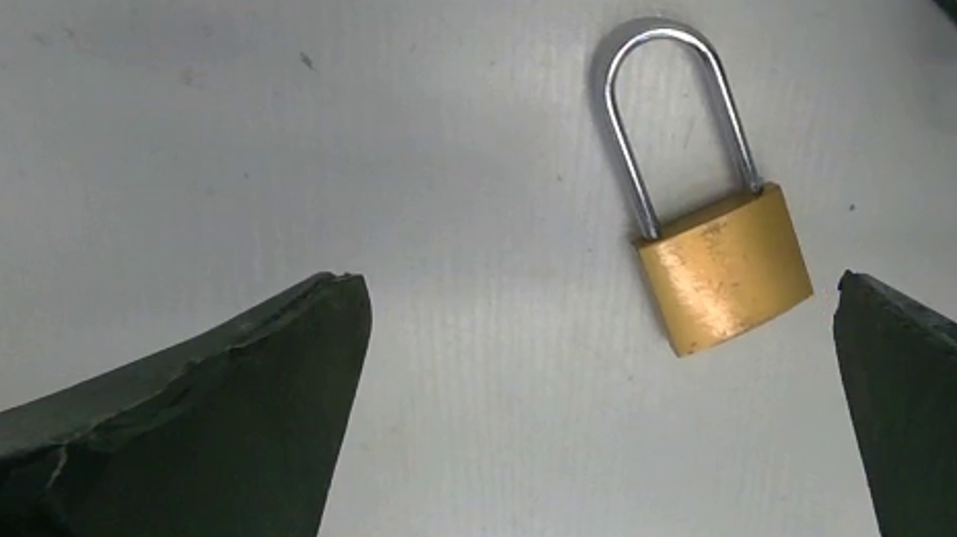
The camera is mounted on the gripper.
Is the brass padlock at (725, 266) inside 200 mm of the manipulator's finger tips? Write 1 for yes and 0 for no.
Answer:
1
